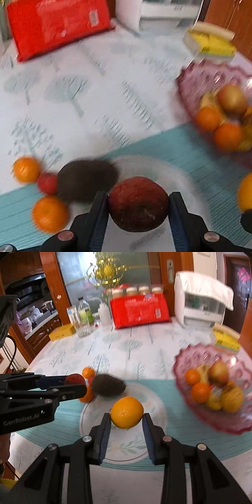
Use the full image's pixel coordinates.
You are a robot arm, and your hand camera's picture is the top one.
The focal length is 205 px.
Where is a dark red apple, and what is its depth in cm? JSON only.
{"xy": [138, 203], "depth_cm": 10.8}
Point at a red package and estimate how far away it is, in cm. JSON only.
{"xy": [58, 17], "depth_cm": 39.9}
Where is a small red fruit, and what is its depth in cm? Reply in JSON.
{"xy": [47, 183], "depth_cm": 23.6}
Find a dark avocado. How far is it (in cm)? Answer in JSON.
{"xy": [86, 180], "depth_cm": 22.8}
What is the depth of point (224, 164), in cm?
32.8
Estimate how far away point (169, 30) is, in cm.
58.1
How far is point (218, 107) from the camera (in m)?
0.348
